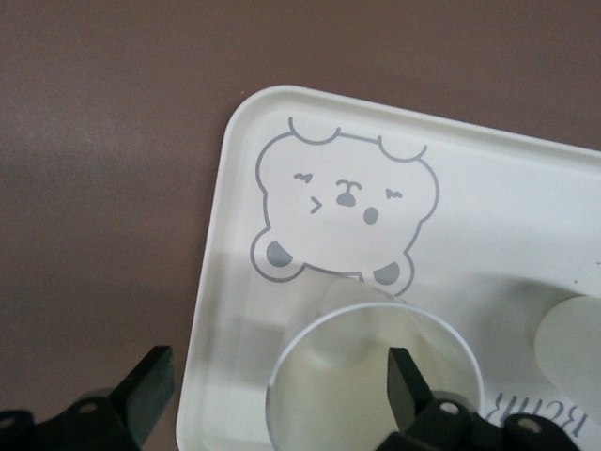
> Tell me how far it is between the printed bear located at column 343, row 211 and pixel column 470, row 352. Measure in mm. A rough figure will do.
94 millimetres.
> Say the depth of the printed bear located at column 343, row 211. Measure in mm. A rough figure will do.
204 millimetres.
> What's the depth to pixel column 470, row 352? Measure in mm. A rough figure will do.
152 millimetres.
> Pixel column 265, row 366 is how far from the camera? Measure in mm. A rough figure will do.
208 millimetres.
